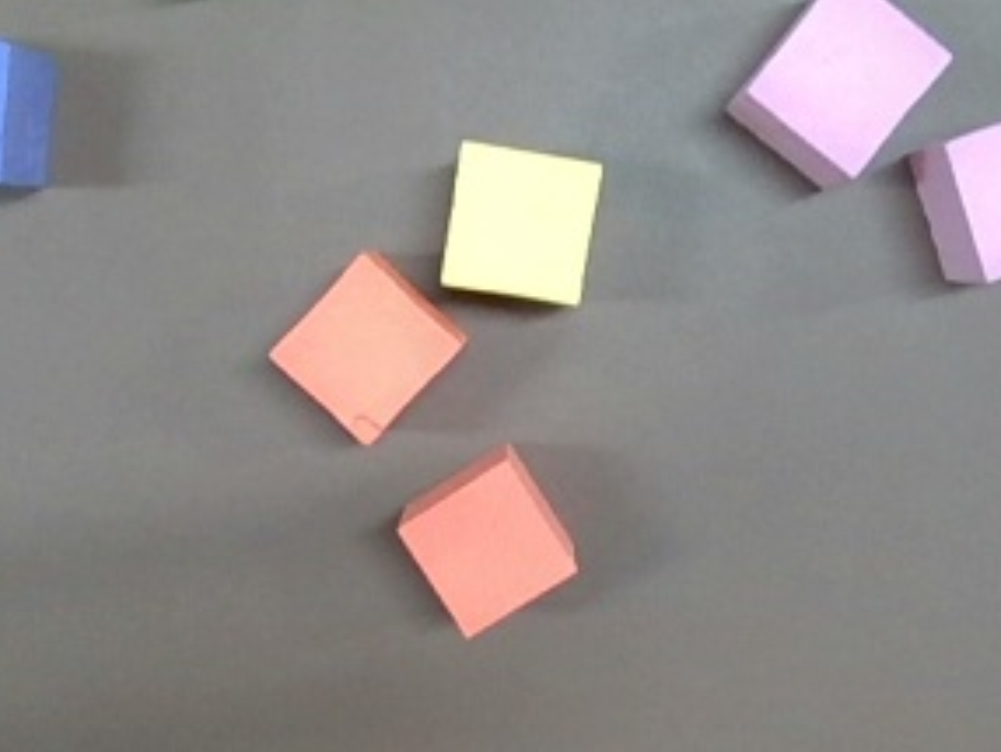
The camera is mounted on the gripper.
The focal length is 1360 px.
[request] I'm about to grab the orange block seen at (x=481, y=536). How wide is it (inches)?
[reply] 2.4 inches
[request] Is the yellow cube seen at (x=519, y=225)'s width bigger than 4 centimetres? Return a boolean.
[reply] true
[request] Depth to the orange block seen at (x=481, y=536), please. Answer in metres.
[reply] 0.599 metres
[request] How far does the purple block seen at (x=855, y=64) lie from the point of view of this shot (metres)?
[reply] 0.552 metres
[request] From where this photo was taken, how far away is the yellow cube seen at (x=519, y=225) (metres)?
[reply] 0.572 metres
